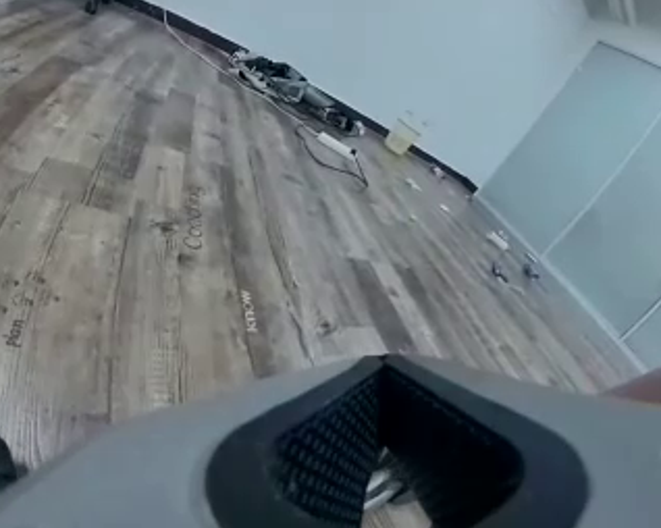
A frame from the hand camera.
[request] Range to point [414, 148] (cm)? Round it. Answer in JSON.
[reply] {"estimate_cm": 283}
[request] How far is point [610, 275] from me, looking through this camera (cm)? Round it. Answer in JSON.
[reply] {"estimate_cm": 211}
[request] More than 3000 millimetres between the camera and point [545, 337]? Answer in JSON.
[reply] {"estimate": false}
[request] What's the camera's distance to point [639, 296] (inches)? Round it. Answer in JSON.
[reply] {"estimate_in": 75}
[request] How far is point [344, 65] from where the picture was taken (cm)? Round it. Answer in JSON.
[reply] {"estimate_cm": 207}
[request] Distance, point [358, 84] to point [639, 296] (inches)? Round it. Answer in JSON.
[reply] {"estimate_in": 115}
